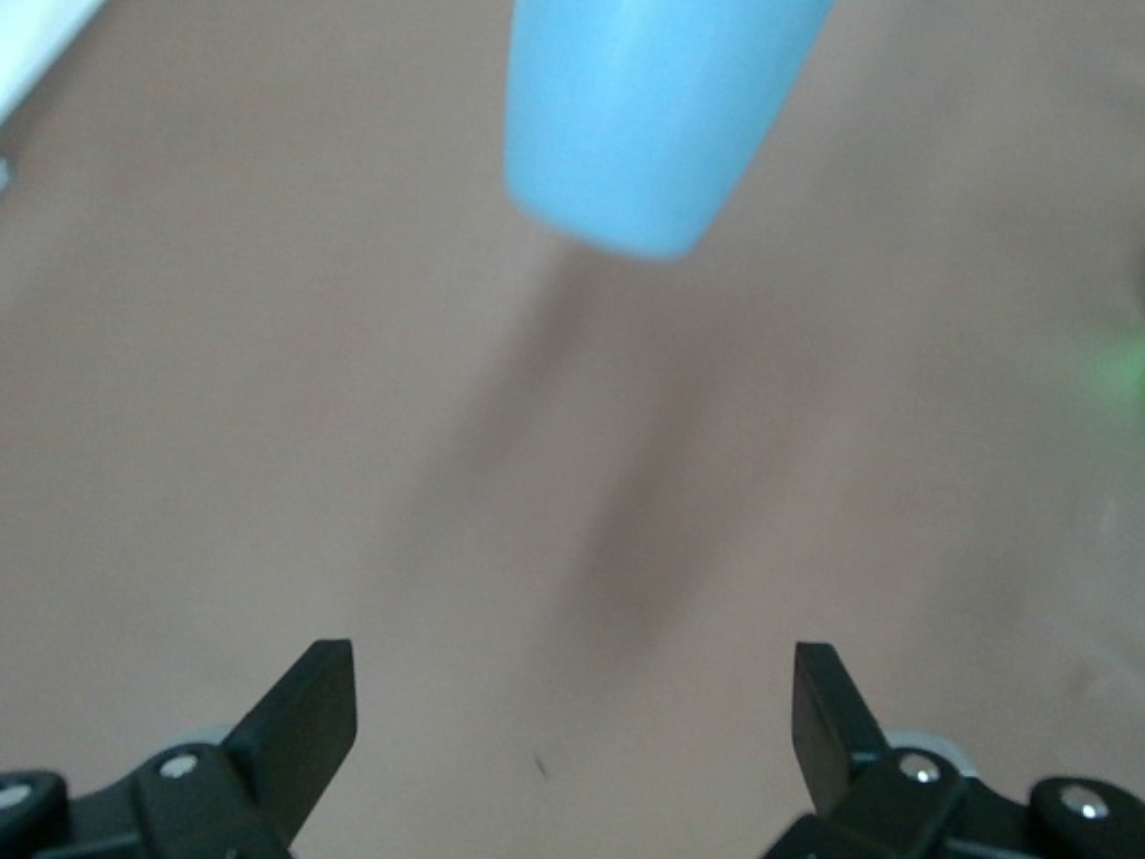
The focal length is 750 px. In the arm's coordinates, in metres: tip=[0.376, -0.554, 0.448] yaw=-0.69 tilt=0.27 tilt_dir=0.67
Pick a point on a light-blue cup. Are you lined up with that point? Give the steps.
Light-blue cup: pixel (659, 47)
Where the gripper would land: (580, 578)
Gap right in the picture ≈ 0.035 m
Gap up in the picture ≈ 0.220 m
Picture right, in the arm's axes = (cos(yaw), sin(yaw)) = (cos(-0.69), sin(-0.69)) = (0.771, -0.637)
Picture up, in the arm's axes = (-sin(yaw), cos(yaw)) = (0.637, 0.771)
Move = gap right × picture right + gap up × picture up = 0.035 × (0.771, -0.637) + 0.220 × (0.637, 0.771) = (0.167, 0.147) m
Target = tip + move = (0.376, -0.554) + (0.167, 0.147) = (0.543, -0.407) m
Distance to move = √(0.167² + 0.147²) = 0.222 m
Lined up (within 0.02 m)? 0.222 ≥ 0.02, so no
